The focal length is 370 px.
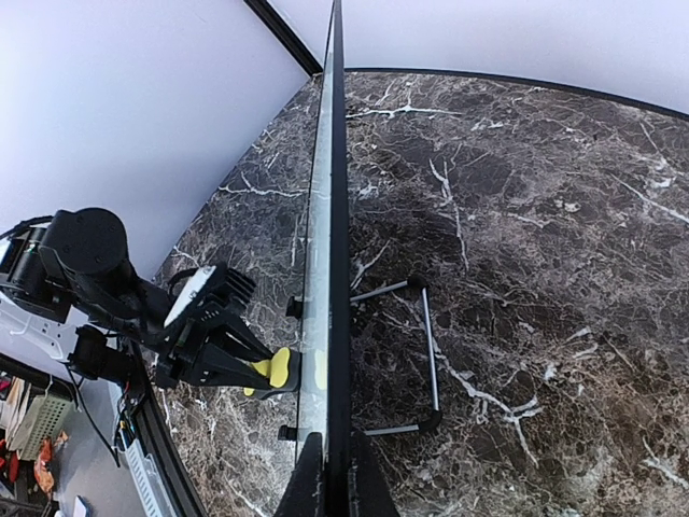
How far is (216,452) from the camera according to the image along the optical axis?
410mm

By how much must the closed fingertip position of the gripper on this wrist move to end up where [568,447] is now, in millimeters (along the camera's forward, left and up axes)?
(127, -181, -94)

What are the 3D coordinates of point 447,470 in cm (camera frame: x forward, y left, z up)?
(26.7, -9.5, -17.7)

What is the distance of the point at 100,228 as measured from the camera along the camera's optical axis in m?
0.237

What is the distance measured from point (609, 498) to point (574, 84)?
1.531ft

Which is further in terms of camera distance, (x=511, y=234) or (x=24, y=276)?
(x=511, y=234)

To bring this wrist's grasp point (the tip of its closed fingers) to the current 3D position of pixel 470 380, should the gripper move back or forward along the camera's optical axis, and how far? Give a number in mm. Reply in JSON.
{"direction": "forward", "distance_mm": 202}

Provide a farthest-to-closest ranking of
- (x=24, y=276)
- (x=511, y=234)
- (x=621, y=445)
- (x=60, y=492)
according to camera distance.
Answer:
(x=60, y=492) → (x=511, y=234) → (x=24, y=276) → (x=621, y=445)

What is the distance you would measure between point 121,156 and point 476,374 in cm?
73.3

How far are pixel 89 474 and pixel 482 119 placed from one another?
3.090 feet

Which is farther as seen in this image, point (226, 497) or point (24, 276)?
point (226, 497)

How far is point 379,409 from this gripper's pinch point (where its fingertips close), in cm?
25.7

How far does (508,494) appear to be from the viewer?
0.228 m

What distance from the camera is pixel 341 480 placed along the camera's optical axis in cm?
7.5

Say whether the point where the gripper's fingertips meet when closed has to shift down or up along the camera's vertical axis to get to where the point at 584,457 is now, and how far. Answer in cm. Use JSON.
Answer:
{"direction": "down", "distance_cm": 10.0}

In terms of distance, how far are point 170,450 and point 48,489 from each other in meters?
0.558

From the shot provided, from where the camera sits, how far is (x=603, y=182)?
0.301 meters

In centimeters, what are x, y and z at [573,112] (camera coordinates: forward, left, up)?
(35.6, -28.6, 17.6)

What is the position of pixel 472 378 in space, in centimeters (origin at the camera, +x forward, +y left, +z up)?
(29.6, -12.0, -10.4)

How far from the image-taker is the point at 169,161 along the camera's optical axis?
28.31 inches

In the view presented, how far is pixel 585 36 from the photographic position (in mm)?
309

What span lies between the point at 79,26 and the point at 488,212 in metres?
0.775

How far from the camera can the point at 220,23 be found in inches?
26.12

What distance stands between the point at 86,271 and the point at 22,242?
13.7 cm

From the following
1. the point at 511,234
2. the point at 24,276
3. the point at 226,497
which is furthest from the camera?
the point at 226,497

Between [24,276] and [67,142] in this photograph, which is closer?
[24,276]

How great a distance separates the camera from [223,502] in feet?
1.201
